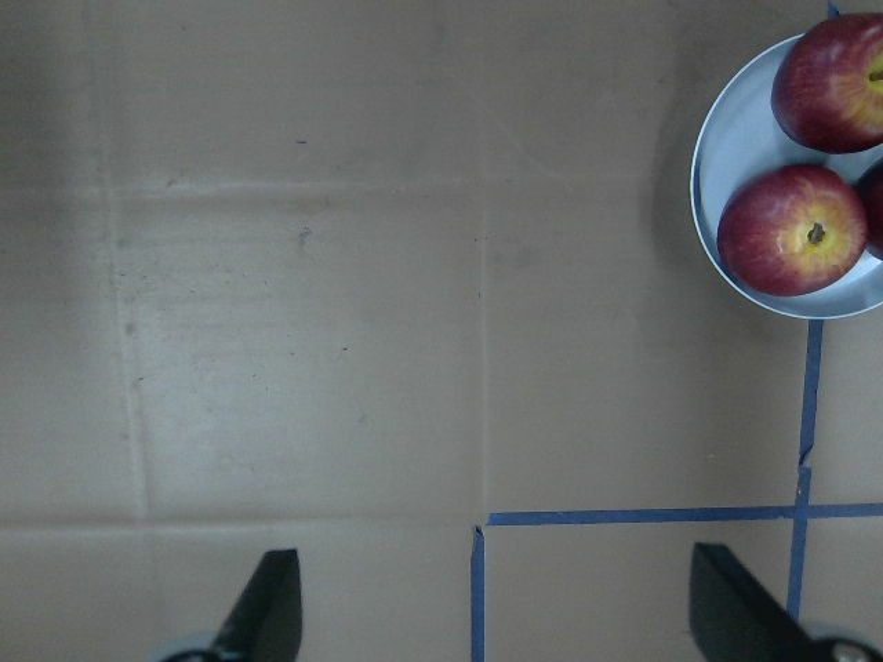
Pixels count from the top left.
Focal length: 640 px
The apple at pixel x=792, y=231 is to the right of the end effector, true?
Yep
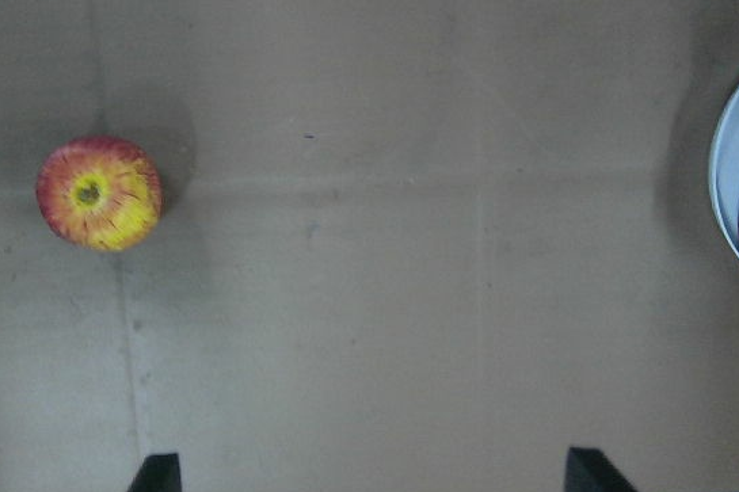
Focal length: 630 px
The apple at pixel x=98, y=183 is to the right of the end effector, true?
Nope
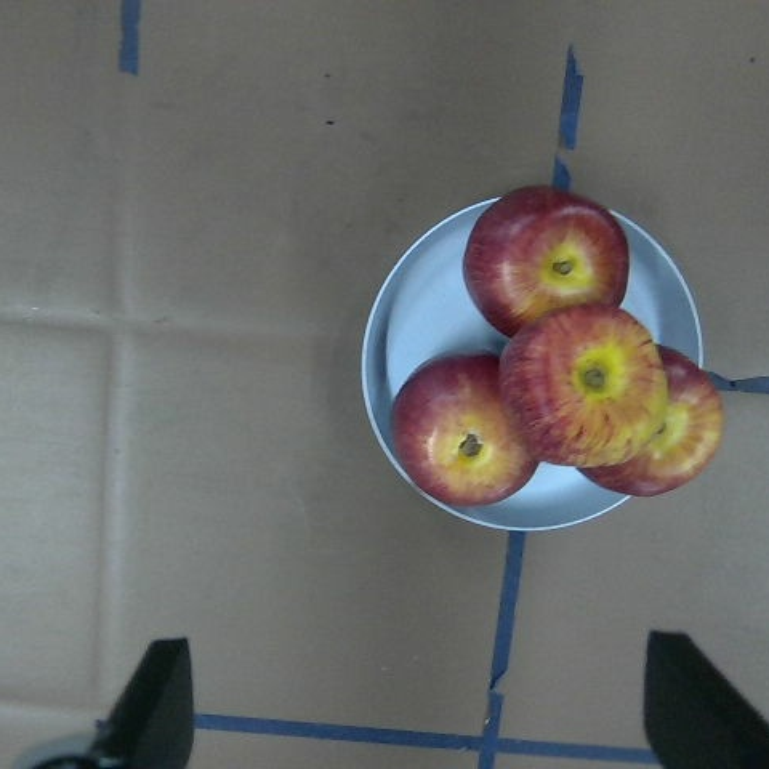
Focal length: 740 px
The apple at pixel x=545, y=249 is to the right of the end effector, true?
Yep
